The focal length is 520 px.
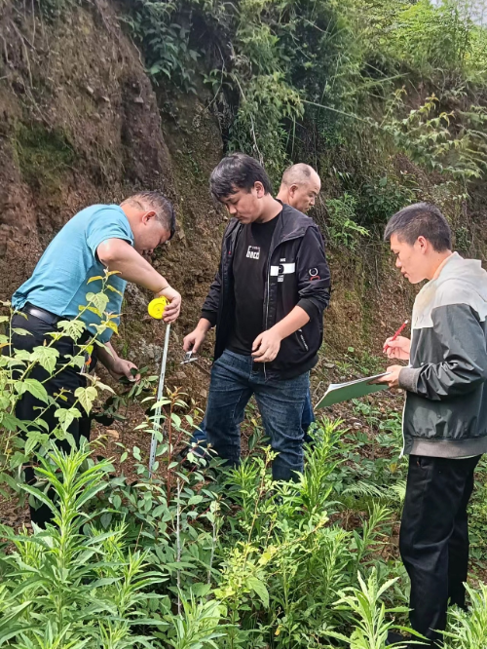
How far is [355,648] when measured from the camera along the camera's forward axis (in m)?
1.51

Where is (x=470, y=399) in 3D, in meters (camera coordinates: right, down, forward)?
(1.07, 0.35, 2.46)

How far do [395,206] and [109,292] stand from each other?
6.10 metres

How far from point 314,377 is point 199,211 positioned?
2.37 meters

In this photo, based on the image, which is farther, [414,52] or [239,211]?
[414,52]

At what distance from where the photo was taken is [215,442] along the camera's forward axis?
11.5 ft

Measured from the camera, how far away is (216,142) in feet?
19.8

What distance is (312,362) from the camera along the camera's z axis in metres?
3.35

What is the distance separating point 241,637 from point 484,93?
35.1ft

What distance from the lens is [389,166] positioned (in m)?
8.62

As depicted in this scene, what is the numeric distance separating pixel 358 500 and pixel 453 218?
6893mm

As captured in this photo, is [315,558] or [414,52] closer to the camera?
[315,558]

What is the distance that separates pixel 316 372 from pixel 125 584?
4990 mm

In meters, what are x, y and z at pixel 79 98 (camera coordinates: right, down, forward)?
(-1.48, -2.04, 4.74)

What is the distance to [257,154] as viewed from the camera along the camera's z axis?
6.24 meters

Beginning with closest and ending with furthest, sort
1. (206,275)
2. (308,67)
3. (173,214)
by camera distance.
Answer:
(173,214) → (206,275) → (308,67)

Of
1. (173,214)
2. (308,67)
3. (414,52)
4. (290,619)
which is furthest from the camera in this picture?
(414,52)

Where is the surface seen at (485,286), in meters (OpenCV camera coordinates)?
(1.16, -0.18, 2.51)

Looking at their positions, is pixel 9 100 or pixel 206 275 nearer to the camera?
pixel 9 100

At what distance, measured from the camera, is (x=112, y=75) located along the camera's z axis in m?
4.97

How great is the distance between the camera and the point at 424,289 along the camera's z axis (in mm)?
2617

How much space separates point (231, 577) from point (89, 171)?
12.8 feet

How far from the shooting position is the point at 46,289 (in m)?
2.74
